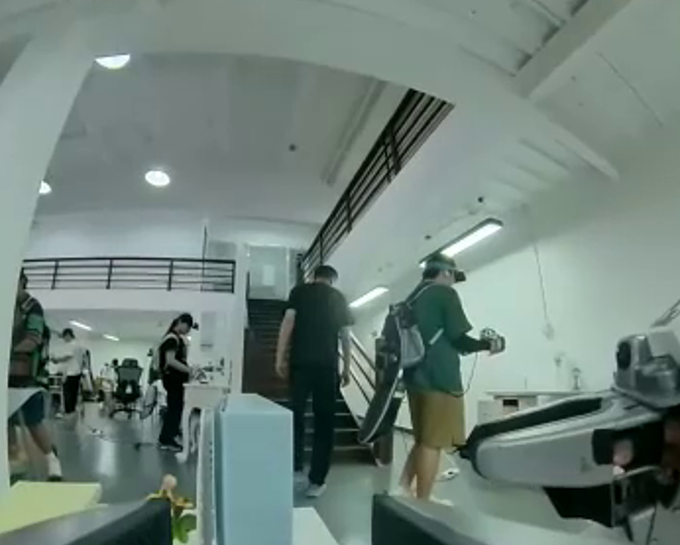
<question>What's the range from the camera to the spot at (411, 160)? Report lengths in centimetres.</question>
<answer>289.8 centimetres.</answer>
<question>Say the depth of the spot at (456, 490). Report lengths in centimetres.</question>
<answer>192.0 centimetres.</answer>
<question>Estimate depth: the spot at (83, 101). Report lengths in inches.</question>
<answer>150.9 inches.</answer>
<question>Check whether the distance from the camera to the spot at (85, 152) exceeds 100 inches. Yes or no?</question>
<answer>Yes.</answer>
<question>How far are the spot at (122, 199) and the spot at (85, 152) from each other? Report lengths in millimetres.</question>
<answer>1557 millimetres.</answer>
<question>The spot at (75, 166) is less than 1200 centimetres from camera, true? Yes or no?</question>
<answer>Yes.</answer>
